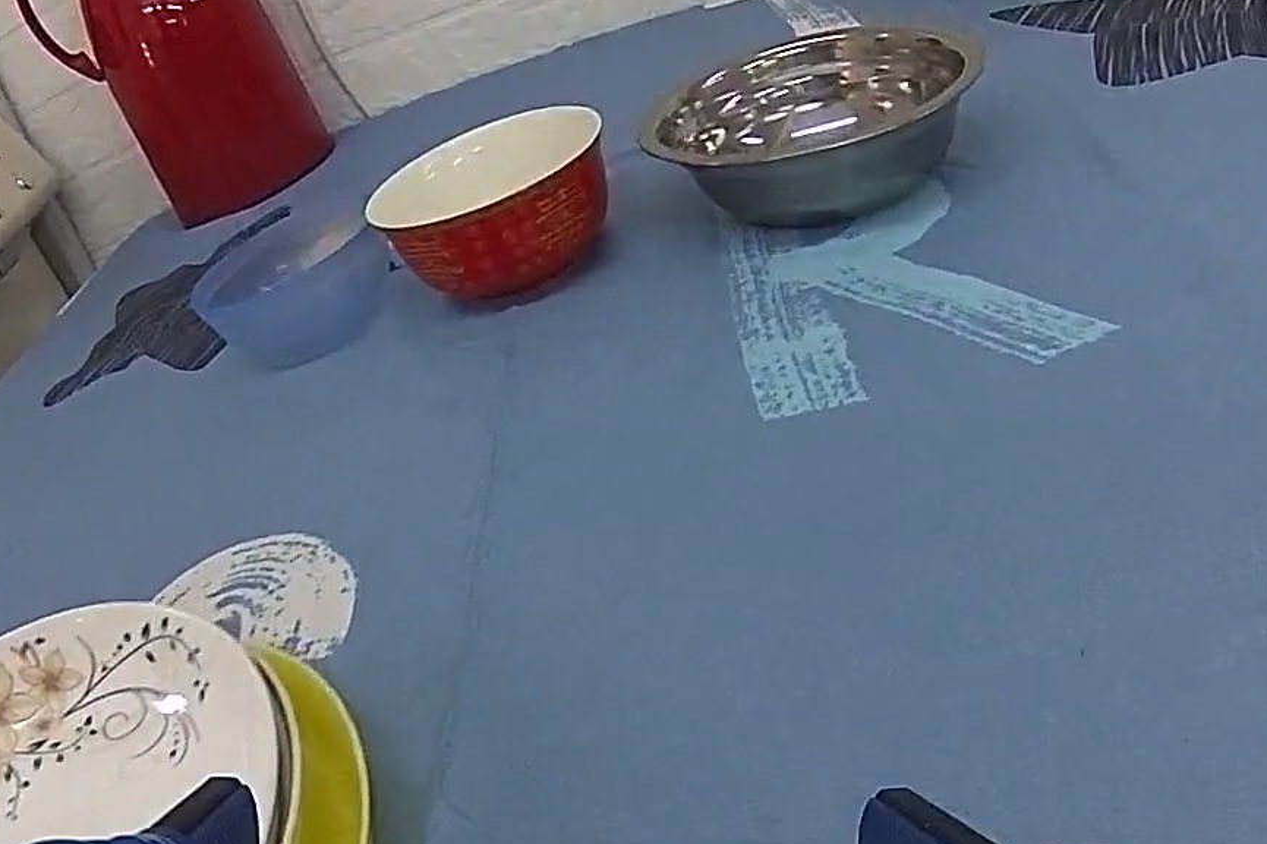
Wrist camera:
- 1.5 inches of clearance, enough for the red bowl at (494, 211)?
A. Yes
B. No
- B
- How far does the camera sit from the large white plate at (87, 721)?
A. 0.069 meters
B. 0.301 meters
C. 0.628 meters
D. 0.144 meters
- B
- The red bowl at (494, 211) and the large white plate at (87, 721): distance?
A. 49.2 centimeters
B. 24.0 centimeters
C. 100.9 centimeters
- B
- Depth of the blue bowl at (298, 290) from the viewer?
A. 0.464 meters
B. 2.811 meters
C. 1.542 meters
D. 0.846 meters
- A
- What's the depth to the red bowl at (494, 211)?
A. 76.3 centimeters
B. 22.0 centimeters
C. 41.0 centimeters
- C
